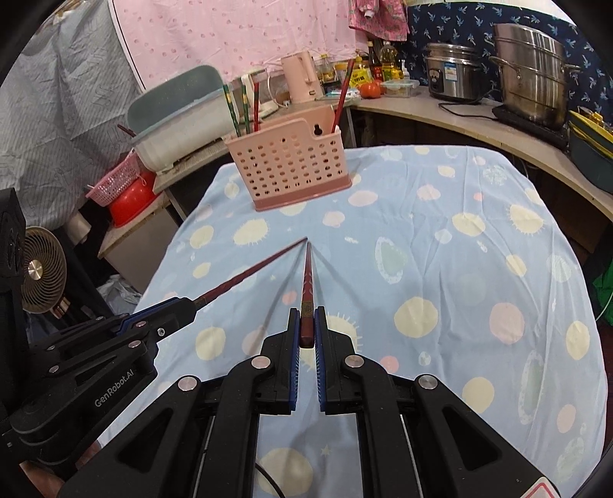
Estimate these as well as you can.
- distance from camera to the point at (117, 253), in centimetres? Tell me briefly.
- The estimated depth of the point at (117, 253) from the camera is 66.0 cm.
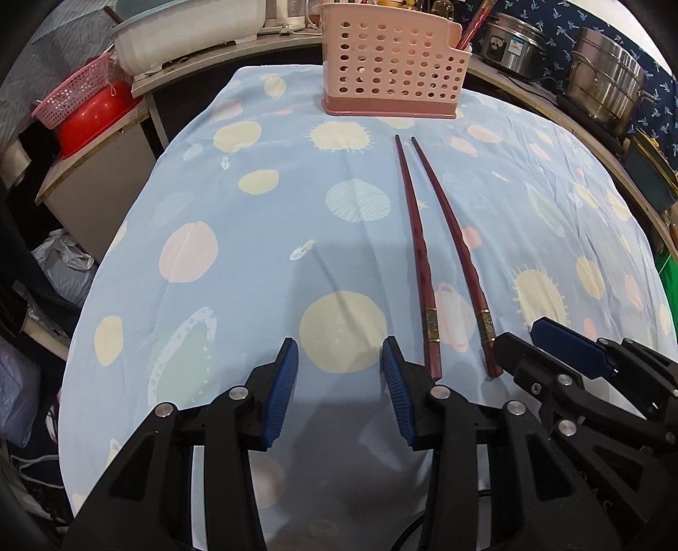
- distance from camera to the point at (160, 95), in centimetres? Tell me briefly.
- The estimated depth of the point at (160, 95) from the camera is 36.2 cm.
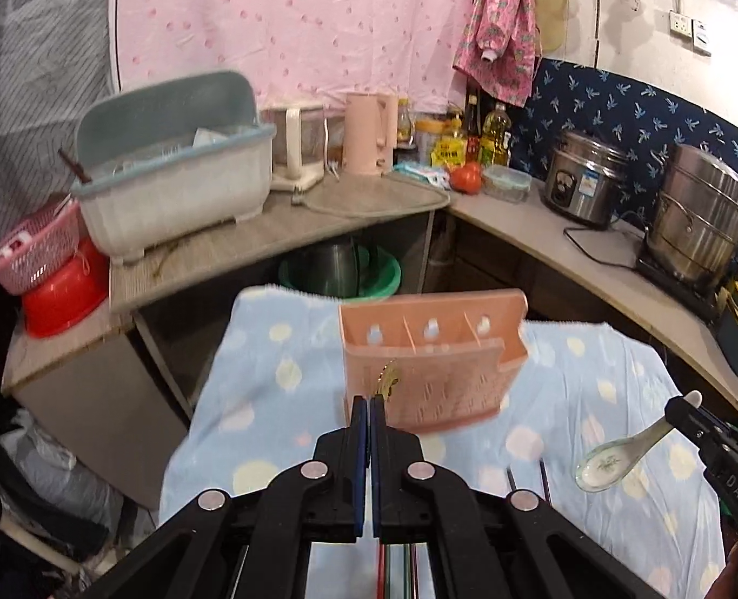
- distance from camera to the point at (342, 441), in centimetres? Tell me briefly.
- The estimated depth of the point at (342, 441) from the camera is 9.2 cm.
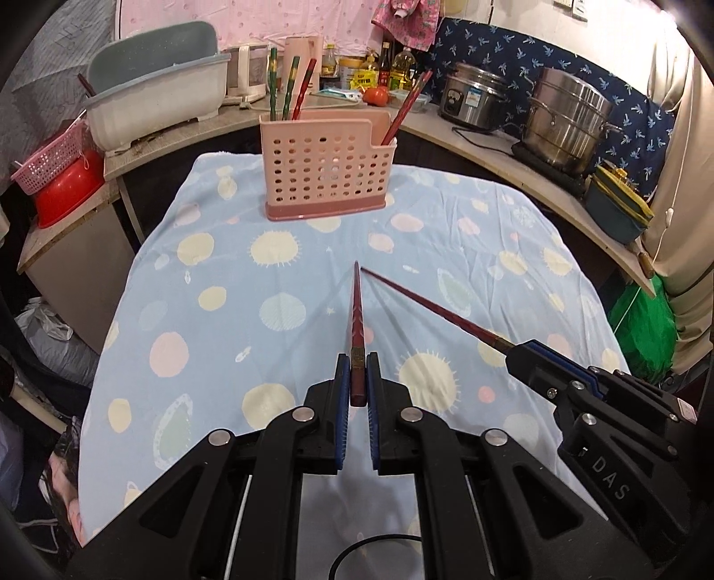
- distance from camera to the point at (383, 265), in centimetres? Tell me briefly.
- The estimated depth of the point at (383, 265) from the camera is 33.2 cm.
